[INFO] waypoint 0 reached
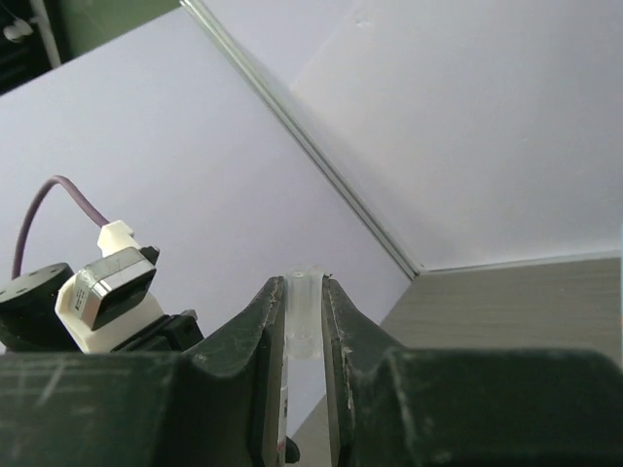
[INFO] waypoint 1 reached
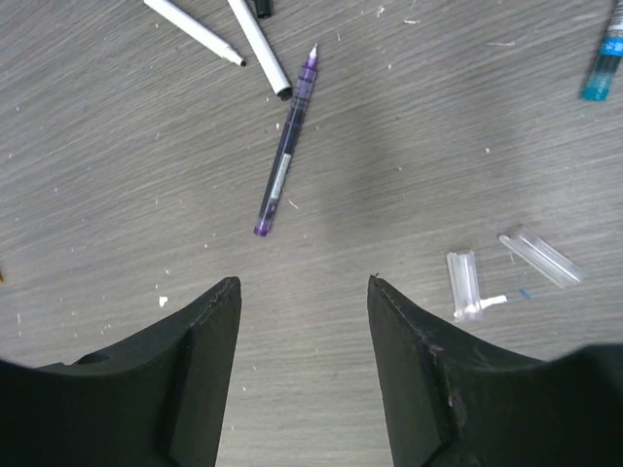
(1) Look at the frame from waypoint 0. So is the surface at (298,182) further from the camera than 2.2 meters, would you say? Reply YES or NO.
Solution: NO
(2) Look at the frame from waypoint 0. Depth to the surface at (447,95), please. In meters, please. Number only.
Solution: 0.656
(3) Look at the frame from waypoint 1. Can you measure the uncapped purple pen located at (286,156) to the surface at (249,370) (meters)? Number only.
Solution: 0.169
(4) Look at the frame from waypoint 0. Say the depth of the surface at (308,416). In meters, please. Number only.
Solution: 0.846
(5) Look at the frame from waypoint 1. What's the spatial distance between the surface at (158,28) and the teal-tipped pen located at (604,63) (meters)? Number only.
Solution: 0.256
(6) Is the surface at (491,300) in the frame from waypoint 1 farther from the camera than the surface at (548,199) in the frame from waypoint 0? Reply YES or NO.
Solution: NO
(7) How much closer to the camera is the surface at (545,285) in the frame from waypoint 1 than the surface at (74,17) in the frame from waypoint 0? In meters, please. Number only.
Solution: 1.378
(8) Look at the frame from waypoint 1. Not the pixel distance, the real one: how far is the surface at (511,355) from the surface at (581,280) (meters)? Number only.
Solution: 0.167
